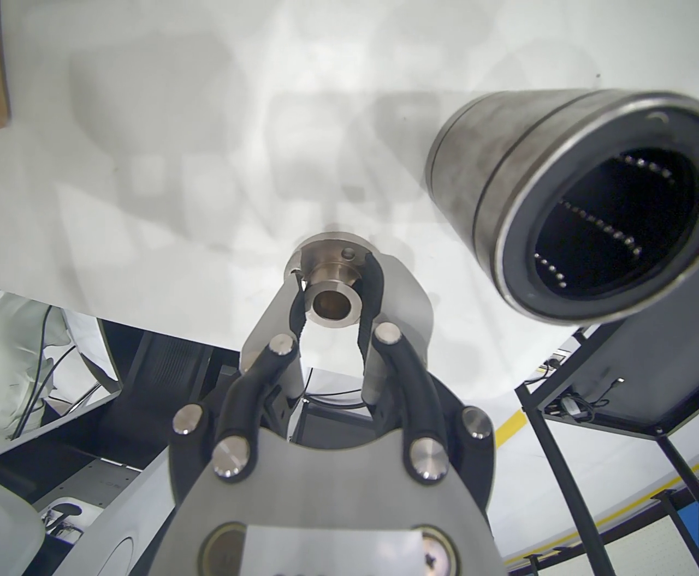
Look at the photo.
Q1. Which is the more distant of point (x=464, y=114) and point (x=499, y=347)?
A1. Point (x=499, y=347) is farther.

Q2. Which is the more distant of point (x=383, y=402) and point (x=404, y=232)?
A2. Point (x=404, y=232) is farther.

Q3. Which is the more distant of point (x=195, y=223) and point (x=390, y=181)?
A3. Point (x=195, y=223) is farther.

Q4. Quick one: depth of the small metal flanged bushing near (x=327, y=305)? No need to be exact.
A4. It's roughly 129 millimeters from the lens.

Q5. So how far away from us is point (x=432, y=214) in this picture? No need to be exact.
A5. Around 118 millimeters.

